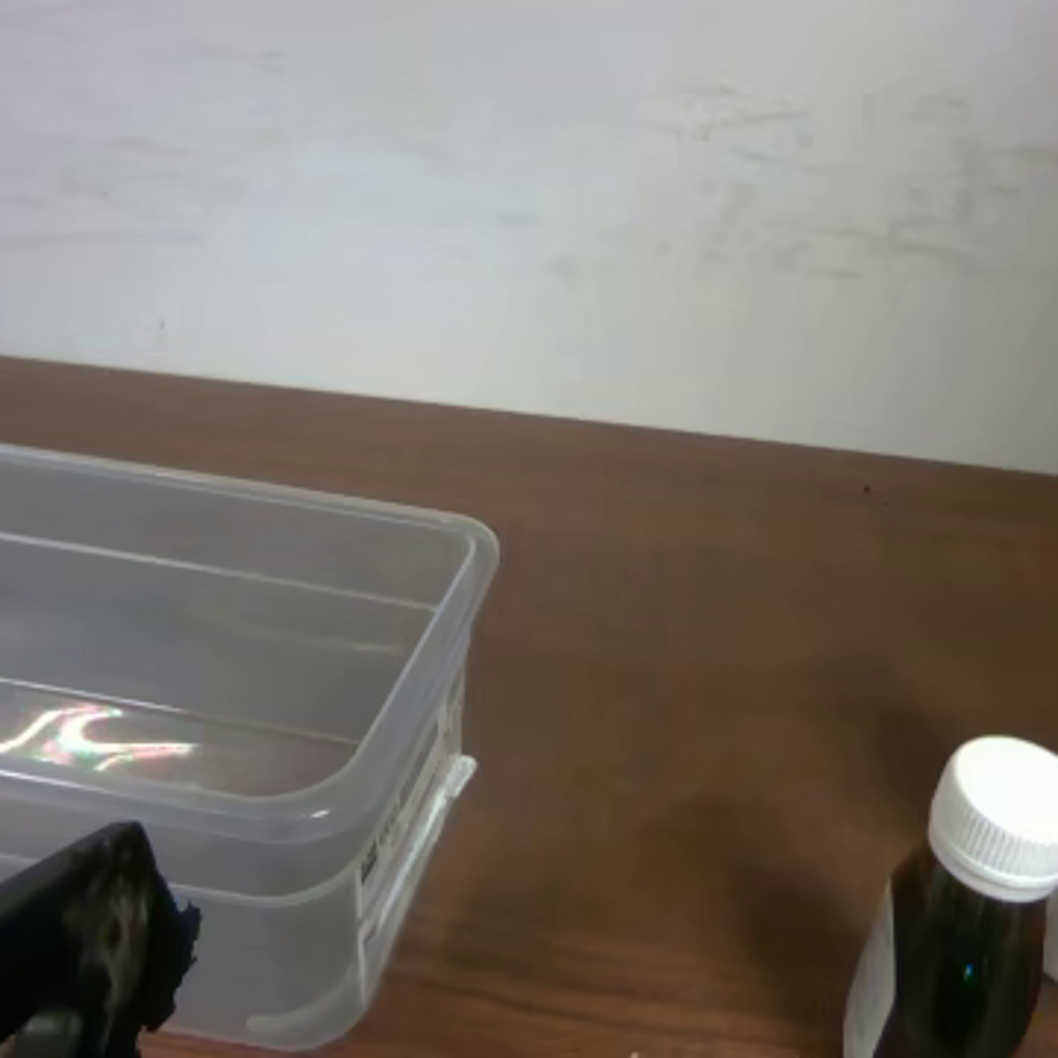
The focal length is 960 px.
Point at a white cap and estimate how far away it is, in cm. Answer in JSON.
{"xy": [1009, 824], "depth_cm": 18.8}
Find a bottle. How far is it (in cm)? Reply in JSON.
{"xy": [941, 997], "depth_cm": 20.4}
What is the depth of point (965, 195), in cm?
54.2
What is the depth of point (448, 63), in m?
0.539
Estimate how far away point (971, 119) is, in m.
0.524
